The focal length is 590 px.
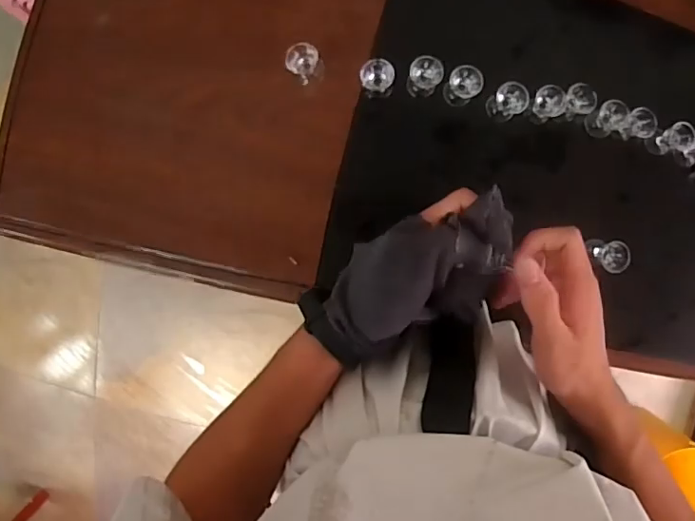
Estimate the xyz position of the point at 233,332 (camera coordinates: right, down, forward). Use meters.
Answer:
(-0.284, 0.170, 1.417)

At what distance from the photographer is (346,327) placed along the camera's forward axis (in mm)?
371

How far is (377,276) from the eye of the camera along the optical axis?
14.46 inches

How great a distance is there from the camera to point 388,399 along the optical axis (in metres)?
0.372

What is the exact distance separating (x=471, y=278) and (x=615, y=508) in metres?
0.172

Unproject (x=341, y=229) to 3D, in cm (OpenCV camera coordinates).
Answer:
(-0.6, -3.1, 58.7)

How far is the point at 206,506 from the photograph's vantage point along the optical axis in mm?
344

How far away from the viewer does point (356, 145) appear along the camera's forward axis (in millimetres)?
574

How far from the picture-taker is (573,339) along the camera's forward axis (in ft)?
1.157

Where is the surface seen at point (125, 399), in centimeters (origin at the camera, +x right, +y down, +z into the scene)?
(-59.5, 34.0, 142.4)

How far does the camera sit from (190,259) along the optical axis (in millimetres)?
611

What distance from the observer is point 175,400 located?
4.710 ft

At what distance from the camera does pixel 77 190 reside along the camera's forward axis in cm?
60.2
